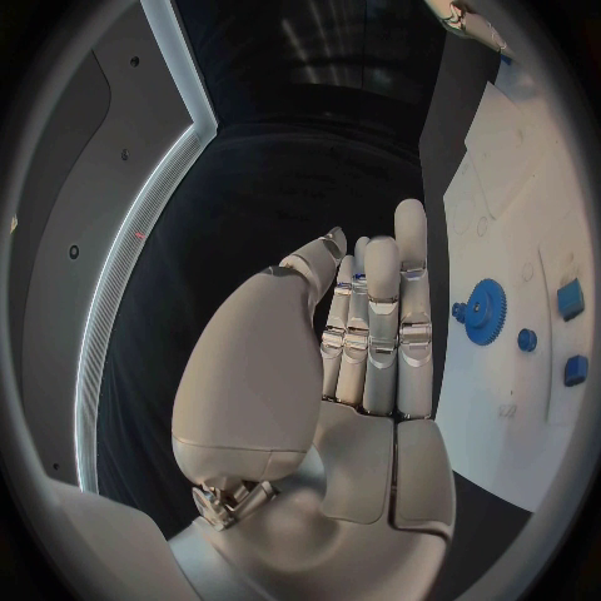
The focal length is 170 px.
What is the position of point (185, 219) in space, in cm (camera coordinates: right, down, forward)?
(-79.4, -44.1, 94.3)

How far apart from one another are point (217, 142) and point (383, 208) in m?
1.613

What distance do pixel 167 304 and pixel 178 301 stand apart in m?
0.100

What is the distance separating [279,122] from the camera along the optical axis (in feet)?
3.637

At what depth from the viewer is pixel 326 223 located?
2.331 ft

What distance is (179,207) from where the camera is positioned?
1.018 metres

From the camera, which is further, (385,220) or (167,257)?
(167,257)

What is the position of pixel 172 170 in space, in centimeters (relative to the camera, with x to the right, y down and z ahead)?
(-118.0, -94.0, 108.8)

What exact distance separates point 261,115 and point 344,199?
1241 mm

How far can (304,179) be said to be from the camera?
0.820 meters

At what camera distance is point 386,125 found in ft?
2.875

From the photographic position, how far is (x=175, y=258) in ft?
2.796

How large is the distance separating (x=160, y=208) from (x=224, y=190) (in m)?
0.720

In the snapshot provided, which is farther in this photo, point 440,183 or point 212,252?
point 212,252

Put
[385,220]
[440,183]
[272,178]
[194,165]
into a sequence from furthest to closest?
1. [194,165]
2. [272,178]
3. [385,220]
4. [440,183]

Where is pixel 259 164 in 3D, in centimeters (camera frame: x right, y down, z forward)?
(-27.7, -70.6, 94.5)

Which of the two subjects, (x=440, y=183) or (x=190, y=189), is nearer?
(x=440, y=183)

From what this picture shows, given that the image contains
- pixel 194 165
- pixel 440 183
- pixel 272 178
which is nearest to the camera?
pixel 440 183

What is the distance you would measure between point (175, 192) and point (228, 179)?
639 millimetres

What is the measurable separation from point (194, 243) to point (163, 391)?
26.43 inches

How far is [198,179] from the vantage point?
108.1 cm

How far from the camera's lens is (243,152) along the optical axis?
1051mm

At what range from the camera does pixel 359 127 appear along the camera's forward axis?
3.021ft
